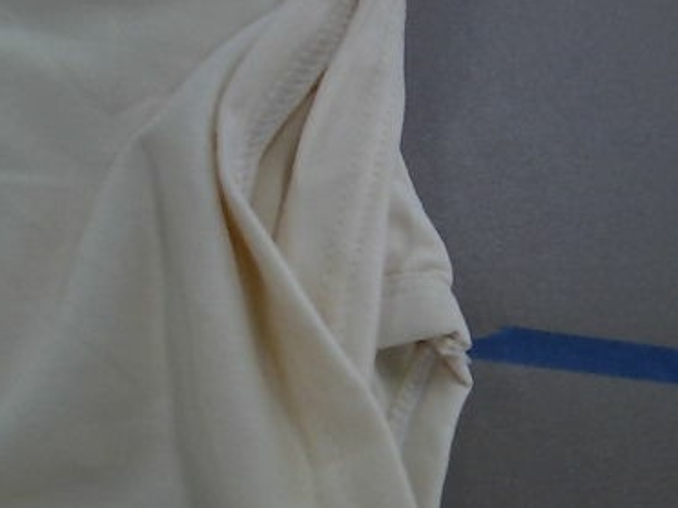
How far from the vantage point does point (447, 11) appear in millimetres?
258

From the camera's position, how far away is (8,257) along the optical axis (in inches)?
7.77

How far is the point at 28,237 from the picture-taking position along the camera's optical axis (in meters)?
0.20

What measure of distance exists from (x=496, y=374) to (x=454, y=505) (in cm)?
3.5

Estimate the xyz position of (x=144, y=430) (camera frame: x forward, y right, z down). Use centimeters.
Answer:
(18.1, -4.1, 3.8)

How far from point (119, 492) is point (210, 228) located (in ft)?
0.20

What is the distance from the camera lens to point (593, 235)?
23.1 centimetres

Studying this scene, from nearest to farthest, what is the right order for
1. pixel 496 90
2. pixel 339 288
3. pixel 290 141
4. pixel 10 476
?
pixel 10 476 → pixel 339 288 → pixel 290 141 → pixel 496 90

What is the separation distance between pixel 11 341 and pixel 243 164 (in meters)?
0.07

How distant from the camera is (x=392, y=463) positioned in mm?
175

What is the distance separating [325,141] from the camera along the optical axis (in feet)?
0.70

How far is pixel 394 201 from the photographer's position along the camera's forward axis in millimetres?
215

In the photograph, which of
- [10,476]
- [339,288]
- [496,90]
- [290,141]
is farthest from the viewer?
[496,90]

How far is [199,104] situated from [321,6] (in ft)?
0.15

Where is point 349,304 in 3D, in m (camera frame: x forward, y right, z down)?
(0.193, 0.002, 0.012)

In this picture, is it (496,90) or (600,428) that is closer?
(600,428)

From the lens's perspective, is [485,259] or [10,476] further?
[485,259]

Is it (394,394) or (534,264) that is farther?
(534,264)

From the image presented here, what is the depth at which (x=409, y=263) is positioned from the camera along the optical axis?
0.21m

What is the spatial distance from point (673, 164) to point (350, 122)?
10.0 centimetres

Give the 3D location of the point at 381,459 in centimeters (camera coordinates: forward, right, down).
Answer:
(17.5, 0.9, 4.3)

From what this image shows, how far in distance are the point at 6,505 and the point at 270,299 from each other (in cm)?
6.8

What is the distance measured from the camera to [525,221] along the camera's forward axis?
23.0cm
